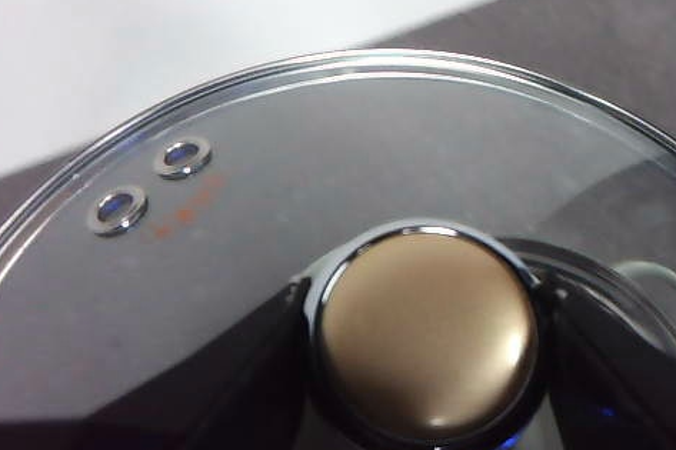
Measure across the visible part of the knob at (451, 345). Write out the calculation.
Physical span: about 4.2 cm
Endpoints: (309, 345), (546, 345)
Span in the image = 546 - 309 = 237 px
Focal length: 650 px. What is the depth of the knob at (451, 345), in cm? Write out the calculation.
Distance from the camera = focal length * physical span / span in the image = 650 * 4.2 / 237 = 11.5 cm
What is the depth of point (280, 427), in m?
0.104
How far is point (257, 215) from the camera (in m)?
0.183
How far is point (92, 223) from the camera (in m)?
0.178
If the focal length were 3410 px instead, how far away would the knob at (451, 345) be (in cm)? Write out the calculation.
Distance from the camera = focal length * physical span / span in the image = 3410 * 4.2 / 237 = 60.4 cm
